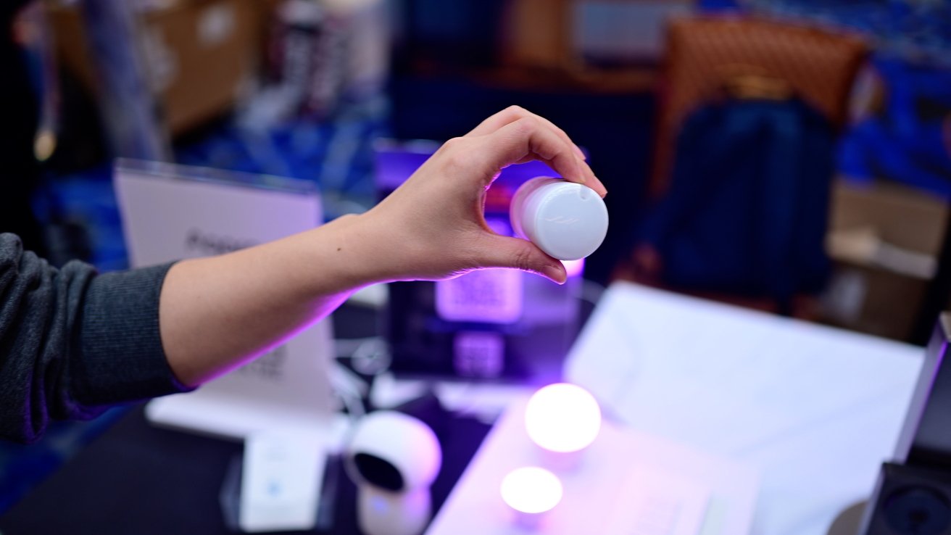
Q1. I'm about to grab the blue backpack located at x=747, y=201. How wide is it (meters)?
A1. Just about 0.34 meters.

